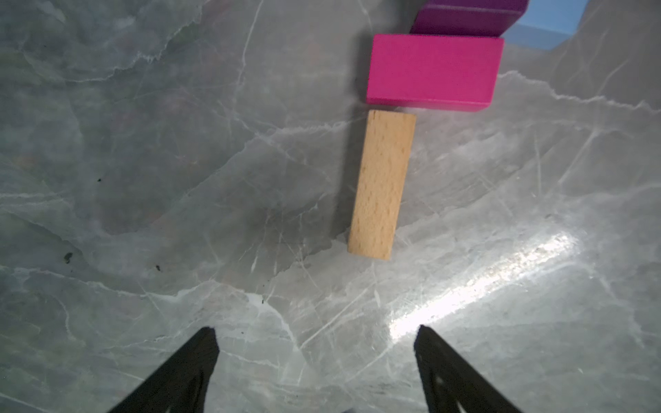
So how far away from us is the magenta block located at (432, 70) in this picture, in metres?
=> roughly 0.115 m
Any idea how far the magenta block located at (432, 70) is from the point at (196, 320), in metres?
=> roughly 0.218 m
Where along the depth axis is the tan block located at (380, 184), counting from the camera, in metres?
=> roughly 0.128 m
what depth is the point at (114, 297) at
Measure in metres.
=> roughly 0.186 m
